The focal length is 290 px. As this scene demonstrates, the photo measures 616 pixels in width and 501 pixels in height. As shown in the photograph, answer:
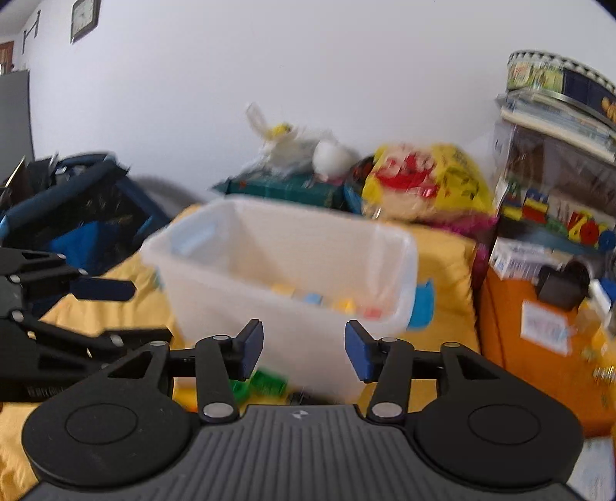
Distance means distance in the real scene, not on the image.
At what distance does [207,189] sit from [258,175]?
33.9 centimetres

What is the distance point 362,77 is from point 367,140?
0.166 m

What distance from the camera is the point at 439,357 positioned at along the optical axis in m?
0.083

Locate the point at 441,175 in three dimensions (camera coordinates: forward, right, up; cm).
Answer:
(44.1, 23.5, 14.4)

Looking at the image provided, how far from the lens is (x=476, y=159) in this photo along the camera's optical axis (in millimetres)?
574

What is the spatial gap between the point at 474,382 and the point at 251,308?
20.2cm

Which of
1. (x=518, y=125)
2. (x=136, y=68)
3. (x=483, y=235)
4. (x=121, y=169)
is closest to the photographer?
(x=518, y=125)

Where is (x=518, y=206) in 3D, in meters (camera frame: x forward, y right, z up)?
(0.383, 0.364, 0.089)

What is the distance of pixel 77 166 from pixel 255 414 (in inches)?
47.43

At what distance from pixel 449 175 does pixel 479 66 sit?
33.4cm

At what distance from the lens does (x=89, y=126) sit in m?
0.937

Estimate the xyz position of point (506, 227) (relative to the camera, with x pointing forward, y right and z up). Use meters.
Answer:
(0.394, 0.339, 0.053)

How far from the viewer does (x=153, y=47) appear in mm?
691

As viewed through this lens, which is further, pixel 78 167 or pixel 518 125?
pixel 78 167

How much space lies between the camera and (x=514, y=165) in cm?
36.0

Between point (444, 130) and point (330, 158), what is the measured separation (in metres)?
0.289

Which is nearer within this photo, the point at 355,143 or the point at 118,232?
the point at 355,143

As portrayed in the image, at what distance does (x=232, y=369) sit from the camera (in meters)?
0.092

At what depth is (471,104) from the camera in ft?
1.695

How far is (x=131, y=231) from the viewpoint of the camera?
842 millimetres

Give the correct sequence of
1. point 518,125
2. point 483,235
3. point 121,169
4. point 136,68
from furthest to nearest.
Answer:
point 136,68 > point 121,169 > point 483,235 > point 518,125

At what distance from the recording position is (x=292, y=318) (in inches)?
8.98

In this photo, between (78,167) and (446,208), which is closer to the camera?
(446,208)
